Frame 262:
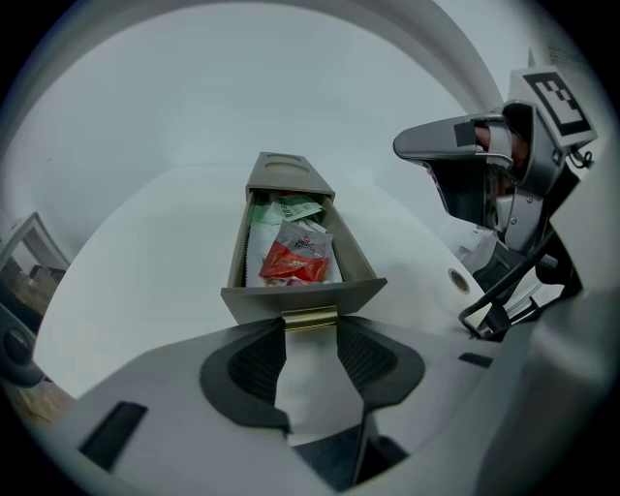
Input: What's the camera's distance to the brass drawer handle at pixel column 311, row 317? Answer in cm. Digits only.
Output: 10.7
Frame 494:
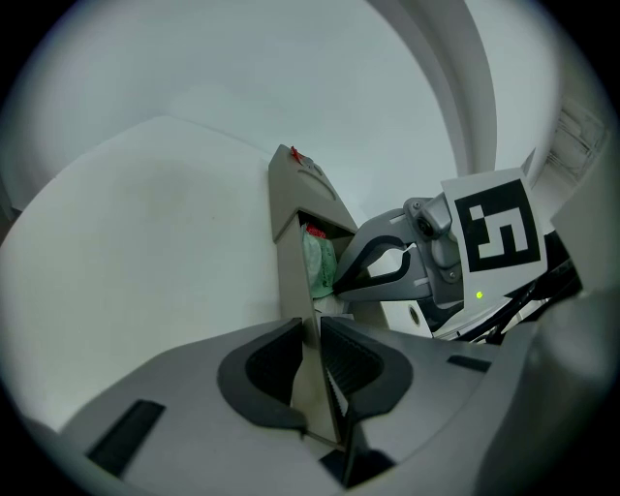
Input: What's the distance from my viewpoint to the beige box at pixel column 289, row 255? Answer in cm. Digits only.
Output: 15.8
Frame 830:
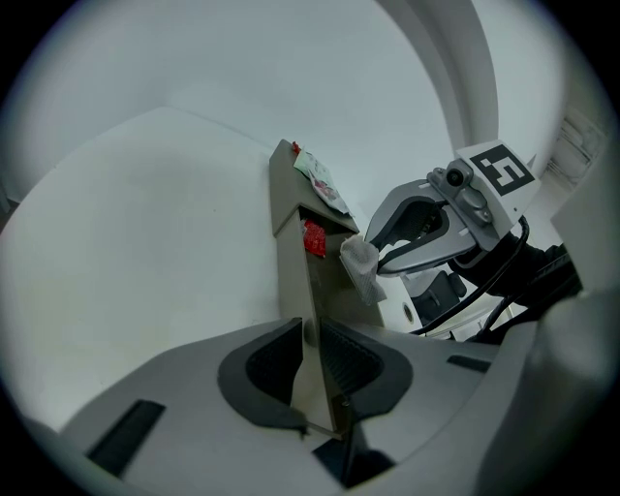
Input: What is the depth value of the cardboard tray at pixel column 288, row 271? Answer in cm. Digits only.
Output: 15.4
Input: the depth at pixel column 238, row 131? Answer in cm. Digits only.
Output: 32.5
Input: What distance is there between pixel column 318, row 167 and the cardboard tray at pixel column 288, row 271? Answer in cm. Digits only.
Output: 22.0
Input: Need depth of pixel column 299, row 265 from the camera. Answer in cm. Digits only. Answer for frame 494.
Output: 13.8
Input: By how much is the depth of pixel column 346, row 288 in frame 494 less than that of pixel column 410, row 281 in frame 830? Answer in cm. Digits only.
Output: 154.4
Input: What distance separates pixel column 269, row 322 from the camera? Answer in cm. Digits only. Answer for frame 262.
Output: 9.8
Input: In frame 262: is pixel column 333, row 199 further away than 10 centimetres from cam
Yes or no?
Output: Yes.
